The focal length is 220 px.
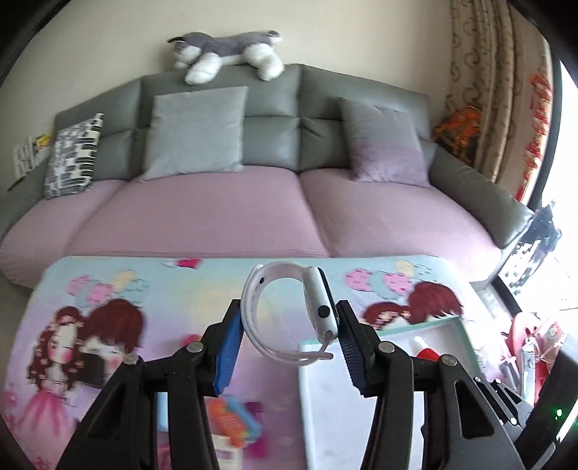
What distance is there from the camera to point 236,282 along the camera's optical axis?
1.258 feet

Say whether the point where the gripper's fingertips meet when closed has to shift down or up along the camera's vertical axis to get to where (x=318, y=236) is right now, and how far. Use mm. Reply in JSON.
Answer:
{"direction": "up", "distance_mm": 66}

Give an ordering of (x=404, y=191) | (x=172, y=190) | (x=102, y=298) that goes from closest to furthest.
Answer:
(x=102, y=298), (x=172, y=190), (x=404, y=191)

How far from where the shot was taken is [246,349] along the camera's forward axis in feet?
0.96

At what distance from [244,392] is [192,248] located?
322 millimetres

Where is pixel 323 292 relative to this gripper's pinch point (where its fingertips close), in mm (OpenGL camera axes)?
(17, 15, 30)

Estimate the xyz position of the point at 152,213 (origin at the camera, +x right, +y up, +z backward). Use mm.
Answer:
(-383, 102, -539)

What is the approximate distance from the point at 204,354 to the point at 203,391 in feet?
0.05

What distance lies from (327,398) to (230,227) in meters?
0.42

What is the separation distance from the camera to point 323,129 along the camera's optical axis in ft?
2.83

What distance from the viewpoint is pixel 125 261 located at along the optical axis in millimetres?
395

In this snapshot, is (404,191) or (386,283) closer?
(386,283)

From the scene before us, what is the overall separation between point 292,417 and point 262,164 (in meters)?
0.87

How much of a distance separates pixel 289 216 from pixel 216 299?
31.5 centimetres

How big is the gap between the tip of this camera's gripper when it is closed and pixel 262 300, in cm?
23.6

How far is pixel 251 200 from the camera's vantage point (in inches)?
24.34

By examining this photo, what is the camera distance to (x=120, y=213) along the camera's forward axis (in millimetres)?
535

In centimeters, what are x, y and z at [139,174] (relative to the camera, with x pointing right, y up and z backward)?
(-69.2, 34.7, -82.1)

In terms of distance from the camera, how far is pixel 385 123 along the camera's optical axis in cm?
77.4

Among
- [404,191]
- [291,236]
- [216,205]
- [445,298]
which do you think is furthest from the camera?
[404,191]

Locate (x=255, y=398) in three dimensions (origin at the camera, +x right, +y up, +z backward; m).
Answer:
(-0.042, -0.193, -0.239)

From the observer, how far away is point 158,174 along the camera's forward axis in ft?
2.25

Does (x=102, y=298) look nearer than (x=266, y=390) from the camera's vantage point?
No

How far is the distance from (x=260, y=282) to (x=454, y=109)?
5.793 feet

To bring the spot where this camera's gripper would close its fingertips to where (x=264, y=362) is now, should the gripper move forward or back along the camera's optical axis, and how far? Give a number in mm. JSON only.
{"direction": "forward", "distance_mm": 149}

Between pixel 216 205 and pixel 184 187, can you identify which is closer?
pixel 216 205

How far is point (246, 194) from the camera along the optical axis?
2.105 feet
